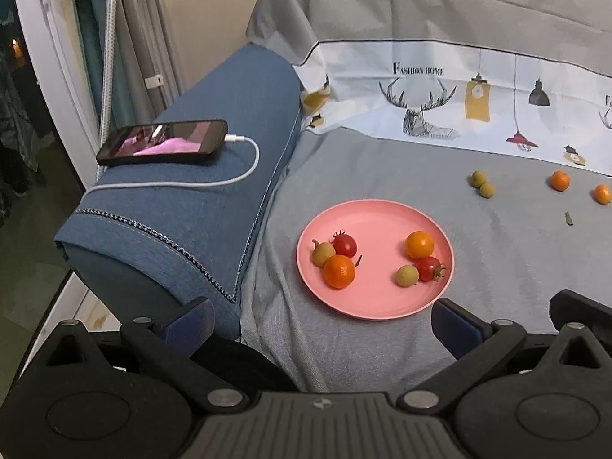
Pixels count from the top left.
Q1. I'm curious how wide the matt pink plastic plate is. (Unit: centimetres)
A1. 20 cm

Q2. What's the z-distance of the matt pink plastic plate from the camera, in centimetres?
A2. 38 cm

